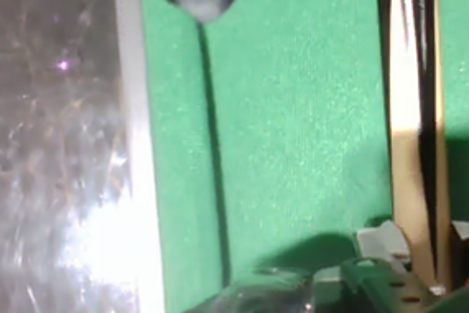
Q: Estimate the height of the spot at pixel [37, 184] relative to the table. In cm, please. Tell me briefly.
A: Its height is 0.0 centimetres.
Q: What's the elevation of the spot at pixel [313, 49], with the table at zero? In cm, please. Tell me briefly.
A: Its height is 5.6 centimetres.
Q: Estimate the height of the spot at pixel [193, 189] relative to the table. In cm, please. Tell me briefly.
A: Its height is 7.3 centimetres.
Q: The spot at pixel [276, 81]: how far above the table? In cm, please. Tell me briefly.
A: Its height is 5.7 centimetres.
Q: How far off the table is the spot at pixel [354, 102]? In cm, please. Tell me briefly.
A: It's 5.6 centimetres up.
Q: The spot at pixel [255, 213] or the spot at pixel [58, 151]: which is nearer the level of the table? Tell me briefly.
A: It's the spot at pixel [58, 151].
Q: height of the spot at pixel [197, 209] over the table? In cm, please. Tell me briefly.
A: Its height is 7.3 centimetres.
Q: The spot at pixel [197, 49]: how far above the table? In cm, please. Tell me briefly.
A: Its height is 6.8 centimetres.
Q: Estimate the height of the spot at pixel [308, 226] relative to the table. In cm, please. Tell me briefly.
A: Its height is 5.6 centimetres.
